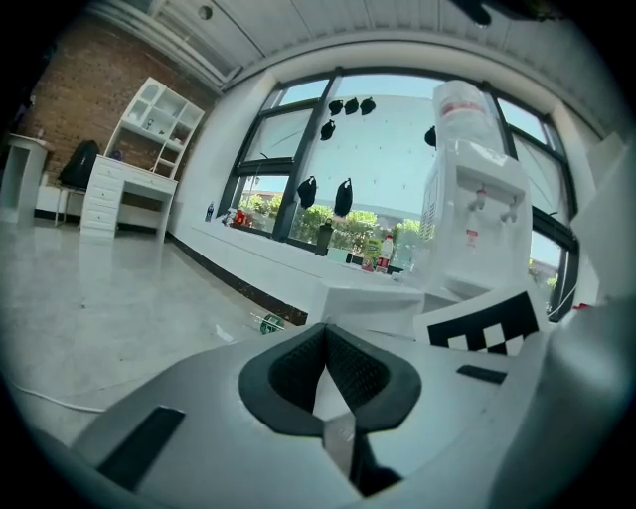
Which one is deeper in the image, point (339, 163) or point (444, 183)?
Point (339, 163).

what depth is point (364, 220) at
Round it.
~99 cm.

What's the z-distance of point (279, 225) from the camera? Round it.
~112 cm.

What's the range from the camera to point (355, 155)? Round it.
~103 cm.

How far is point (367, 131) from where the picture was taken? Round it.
~100 cm.

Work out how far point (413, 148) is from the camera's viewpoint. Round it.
~87 cm.

